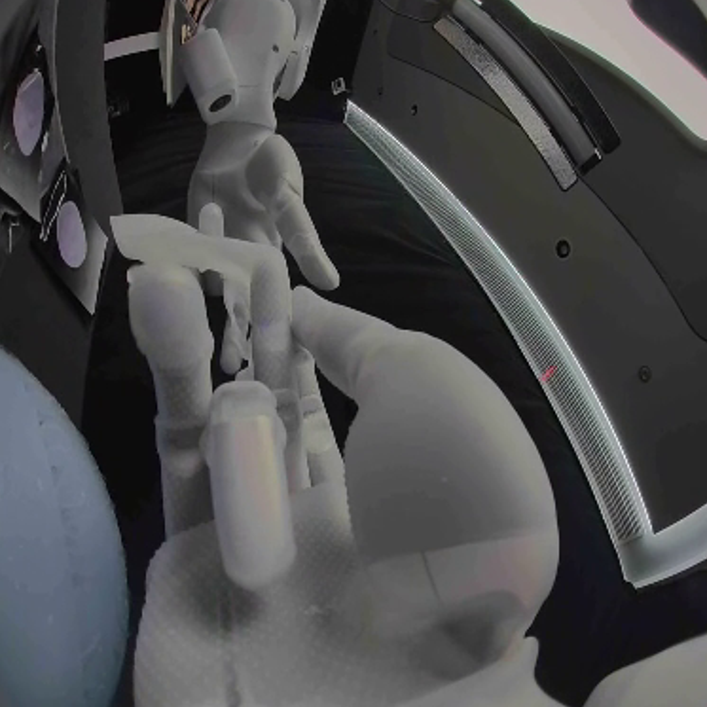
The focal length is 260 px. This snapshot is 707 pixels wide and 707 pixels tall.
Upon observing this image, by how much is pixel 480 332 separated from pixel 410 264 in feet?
1.48

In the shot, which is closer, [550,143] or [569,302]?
[550,143]

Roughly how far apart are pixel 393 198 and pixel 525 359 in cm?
116.7

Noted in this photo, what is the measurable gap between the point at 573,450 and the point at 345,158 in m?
2.12

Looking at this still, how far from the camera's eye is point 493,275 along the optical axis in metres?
1.31

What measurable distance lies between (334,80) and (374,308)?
7.757 ft

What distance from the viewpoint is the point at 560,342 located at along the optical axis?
103.9 centimetres

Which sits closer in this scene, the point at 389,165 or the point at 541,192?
the point at 541,192

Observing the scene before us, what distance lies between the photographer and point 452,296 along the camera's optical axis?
125.1cm

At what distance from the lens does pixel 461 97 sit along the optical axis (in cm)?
124.2

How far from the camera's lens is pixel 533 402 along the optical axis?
1.08 meters

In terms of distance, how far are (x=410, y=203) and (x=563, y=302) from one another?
1111 millimetres

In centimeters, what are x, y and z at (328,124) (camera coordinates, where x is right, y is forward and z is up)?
(-24.8, 216.4, 183.2)

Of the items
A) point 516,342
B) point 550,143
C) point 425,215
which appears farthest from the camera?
point 425,215

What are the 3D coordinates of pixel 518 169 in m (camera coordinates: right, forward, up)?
(0.879, 1.073, 0.800)

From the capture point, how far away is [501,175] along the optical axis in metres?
1.17

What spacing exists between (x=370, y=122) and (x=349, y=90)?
57.4cm

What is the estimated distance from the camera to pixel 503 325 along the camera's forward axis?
4.263ft

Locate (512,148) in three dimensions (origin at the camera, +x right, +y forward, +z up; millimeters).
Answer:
(862, 1069, 904)

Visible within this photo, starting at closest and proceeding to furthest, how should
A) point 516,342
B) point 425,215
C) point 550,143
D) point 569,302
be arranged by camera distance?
point 550,143 < point 569,302 < point 516,342 < point 425,215

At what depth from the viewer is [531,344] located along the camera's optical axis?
1170 millimetres

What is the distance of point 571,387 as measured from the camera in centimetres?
99.8

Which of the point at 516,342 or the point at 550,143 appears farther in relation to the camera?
the point at 516,342
